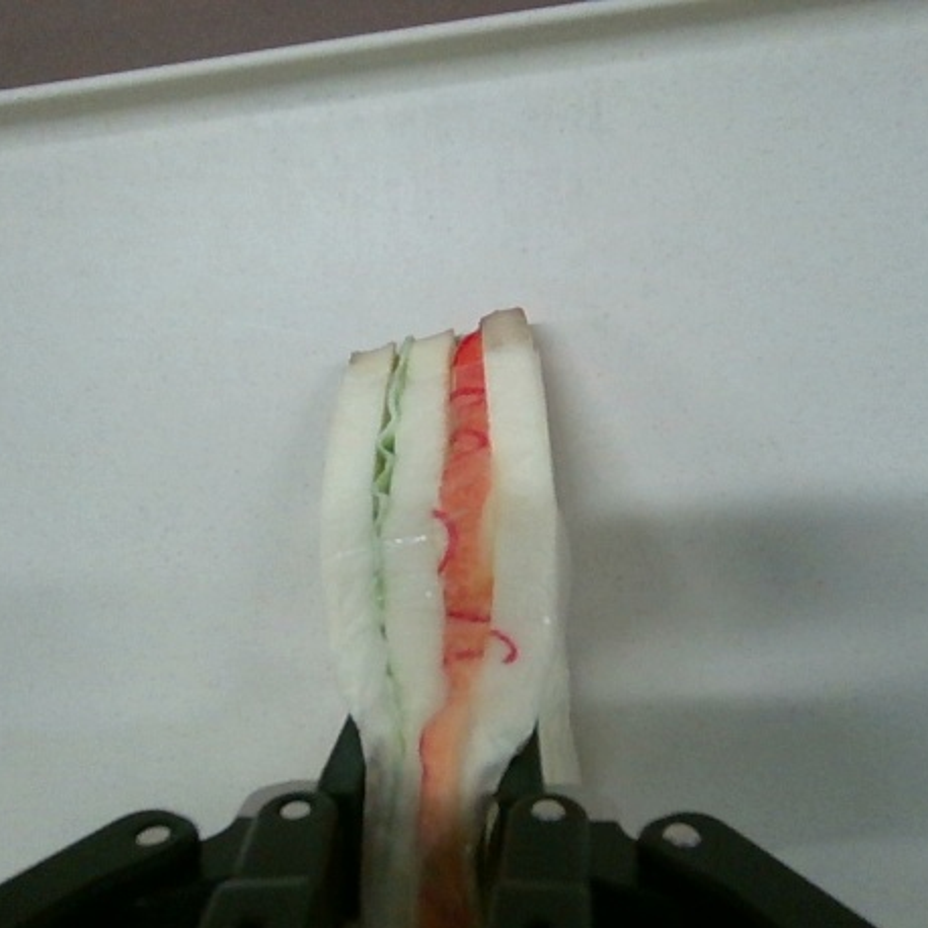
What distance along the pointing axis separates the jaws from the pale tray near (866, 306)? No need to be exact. roughly 4 centimetres
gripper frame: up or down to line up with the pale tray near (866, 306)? up
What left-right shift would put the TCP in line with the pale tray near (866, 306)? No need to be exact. 10 centimetres to the right
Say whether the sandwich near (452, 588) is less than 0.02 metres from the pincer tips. nope
